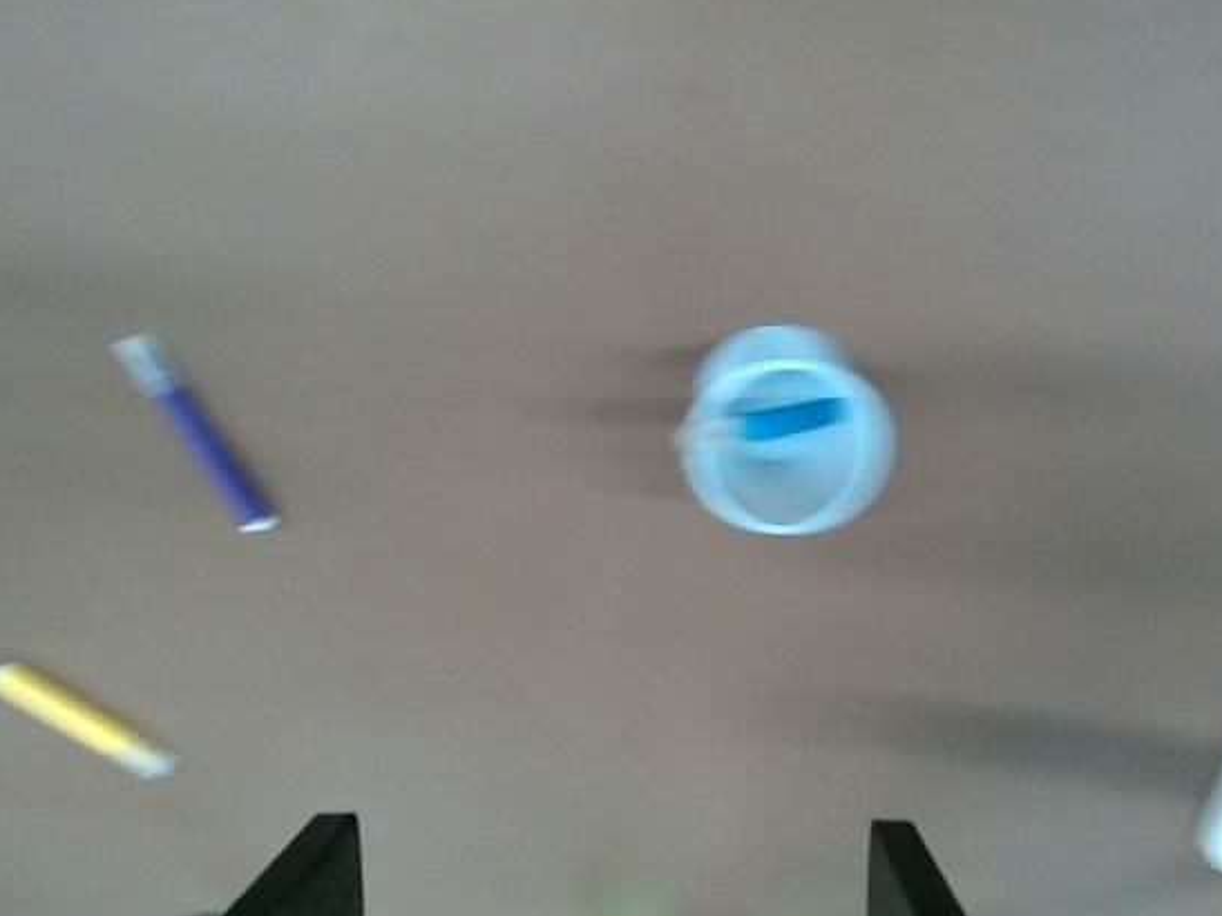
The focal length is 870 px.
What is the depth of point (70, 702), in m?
0.610
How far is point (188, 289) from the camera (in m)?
0.493
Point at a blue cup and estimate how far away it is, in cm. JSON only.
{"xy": [841, 490], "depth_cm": 44.5}
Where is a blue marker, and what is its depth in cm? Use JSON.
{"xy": [787, 421], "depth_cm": 48.2}
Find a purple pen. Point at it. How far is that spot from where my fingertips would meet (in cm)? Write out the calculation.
Where the fingertips would meet: pixel (622, 841), depth ≈ 16.4 cm
Purple pen: pixel (202, 447), depth ≈ 52.2 cm
Ahead = object depth - fingertip depth = 52.2 - 16.4 = 35.8 cm
Right of the fingertips ≈ -27.9 cm
Down from the fingertips ≈ -10.7 cm
Total distance = sqrt(ahead^2 + right^2 + down^2) = sqrt(35.8^2 + (-27.9)^2 + (-10.7)^2) = 46.6 cm
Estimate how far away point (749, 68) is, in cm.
43.8
